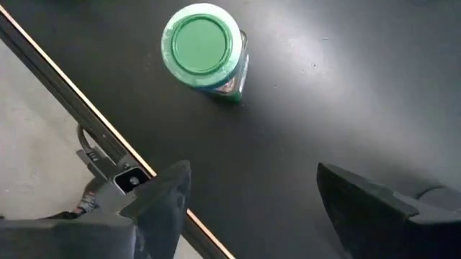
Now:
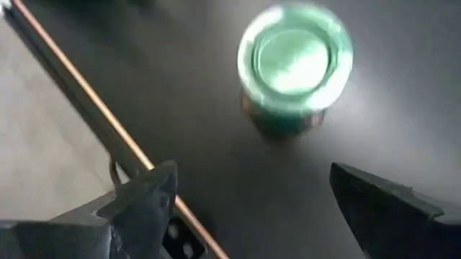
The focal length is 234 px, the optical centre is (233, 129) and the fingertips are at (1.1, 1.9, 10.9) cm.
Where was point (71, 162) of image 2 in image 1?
[42, 132]
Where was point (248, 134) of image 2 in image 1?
[199, 102]
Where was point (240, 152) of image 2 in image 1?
[193, 117]
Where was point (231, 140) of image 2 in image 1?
[185, 107]
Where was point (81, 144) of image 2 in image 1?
[49, 114]
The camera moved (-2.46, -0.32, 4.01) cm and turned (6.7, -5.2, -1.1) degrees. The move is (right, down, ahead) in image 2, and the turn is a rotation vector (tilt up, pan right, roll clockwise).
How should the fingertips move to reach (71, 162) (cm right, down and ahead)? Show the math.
Same point in image 1: (42, 132)
Lens distortion: small
Corrected for the turn = (42, 132) rotated by (-6.7, 5.2, 1.1) degrees = (74, 155)
Disparity in y = 155 − 162 = -7 px, too small to triangulate
Depth by eye ≈ 22.8 cm
Right of the camera = (x − centre x) × depth ÷ focal length = (71 − 233) × 22.8 ÷ 234 = -15.8 cm
Down from the camera = (y − centre y) × depth ÷ focal length = (162 − 129) × 22.8 ÷ 234 = 3.2 cm
Offset = (right, down, depth) − fingertips = (-15.8, 3.2, 22.8) − (1.1, 1.9, 10.9) = (-16.9, 1.3, 11.9) cm
Would the fingertips close on that exact spot? no
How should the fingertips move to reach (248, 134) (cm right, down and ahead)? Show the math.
Same point in image 1: (199, 102)
Lens distortion: small
Corrected for the turn = (199, 102) rotated by (-6.7, 5.2, 1.1) degrees = (221, 129)
Disparity in x = 221 − 248 = -27 px
Pixels from centre = 221 − 233 = -12 px
Depth = (focal length × move right − pixels from centre × move ahead) ÷ disparity = (234 × (-2.46) − (-12) × 4.01) ÷ (-27) = (-575.64 − (-48.12)) ÷ (-27) = -527.52 ÷ (-27) = 19.5 cm
Right of the camera = (x − centre x) × depth ÷ focal length = (248 − 233) × 19.5 ÷ 234 = 1.2 cm
Down from the camera = (y − centre y) × depth ÷ focal length = (134 − 129) × 19.5 ÷ 234 = 0.4 cm
Offset = (right, down, depth) − fingertips = (1.2, 0.4, 19.5) − (1.1, 1.9, 10.9) = (0.1, -1.5, 8.6) cm
Would the fingertips close on that exact spot? no
